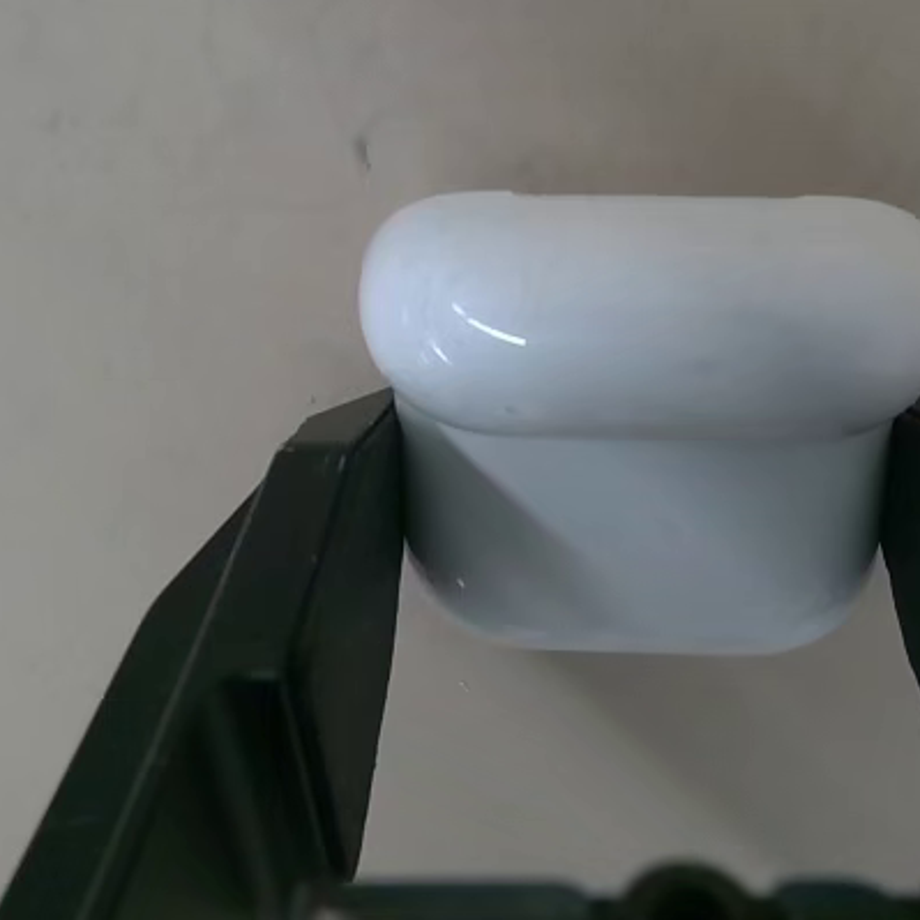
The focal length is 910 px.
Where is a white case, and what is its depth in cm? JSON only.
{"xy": [658, 411], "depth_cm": 7.8}
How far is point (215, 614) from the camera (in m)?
0.065
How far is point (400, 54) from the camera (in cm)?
9.7
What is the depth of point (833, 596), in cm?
9.0
